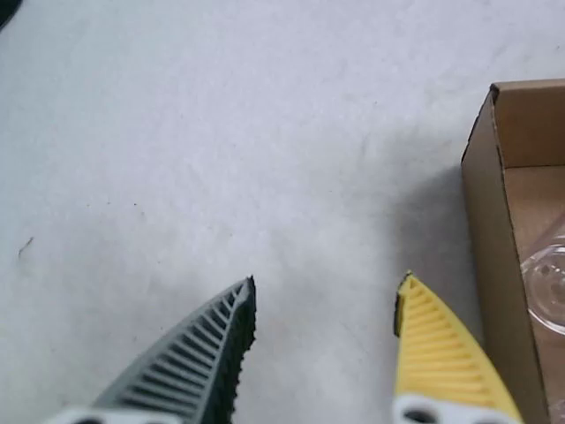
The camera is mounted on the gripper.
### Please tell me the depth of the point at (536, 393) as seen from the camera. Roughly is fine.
about 4 in

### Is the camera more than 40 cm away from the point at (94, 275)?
no

